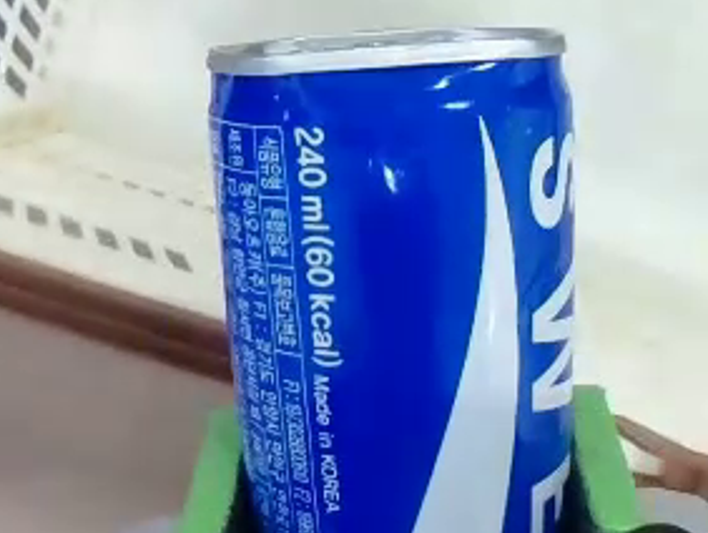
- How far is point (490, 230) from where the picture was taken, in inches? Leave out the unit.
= 4.3
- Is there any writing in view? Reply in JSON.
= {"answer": "yes"}
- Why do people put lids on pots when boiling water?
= A lid traps heat, so the water boils faster.
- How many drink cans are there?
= Just one
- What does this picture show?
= A blue and white drink can with a silver rim is held between green gripper fingers, with a pale surface behind it.
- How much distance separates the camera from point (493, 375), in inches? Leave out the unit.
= 4.4
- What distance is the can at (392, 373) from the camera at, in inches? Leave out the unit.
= 4.4
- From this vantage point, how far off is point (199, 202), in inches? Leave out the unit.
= 14.2
